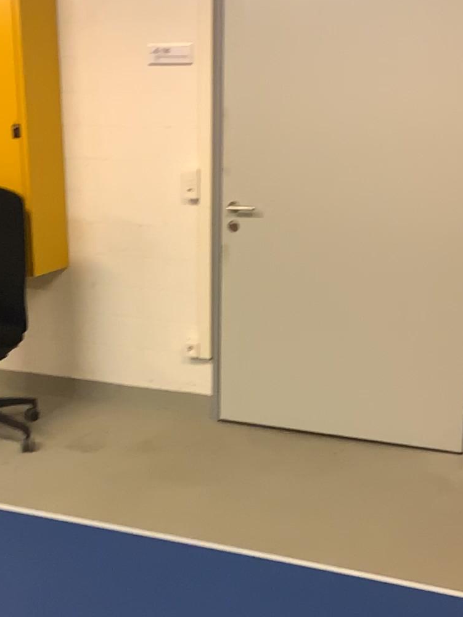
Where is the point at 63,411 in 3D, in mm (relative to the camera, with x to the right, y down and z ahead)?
(-808, 496, 4678)

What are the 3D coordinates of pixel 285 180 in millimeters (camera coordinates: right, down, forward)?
(230, -549, 4262)

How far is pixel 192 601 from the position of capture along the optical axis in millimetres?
1505

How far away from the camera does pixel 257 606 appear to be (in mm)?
1497

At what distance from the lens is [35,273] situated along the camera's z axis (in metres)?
4.80

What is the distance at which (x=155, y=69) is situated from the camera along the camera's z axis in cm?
439

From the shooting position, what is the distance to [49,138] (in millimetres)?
4603

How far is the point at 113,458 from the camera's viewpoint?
4186 millimetres

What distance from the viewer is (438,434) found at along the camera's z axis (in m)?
4.25

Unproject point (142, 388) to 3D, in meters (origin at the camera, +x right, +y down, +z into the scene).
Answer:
(-0.44, 0.39, 4.79)

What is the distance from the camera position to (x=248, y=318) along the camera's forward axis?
445 cm

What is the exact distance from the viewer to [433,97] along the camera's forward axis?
3.98m
